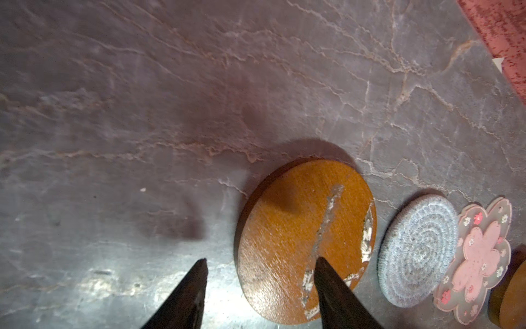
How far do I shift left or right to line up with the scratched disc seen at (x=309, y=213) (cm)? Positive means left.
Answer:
-3
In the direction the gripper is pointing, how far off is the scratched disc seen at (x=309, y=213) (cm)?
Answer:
3
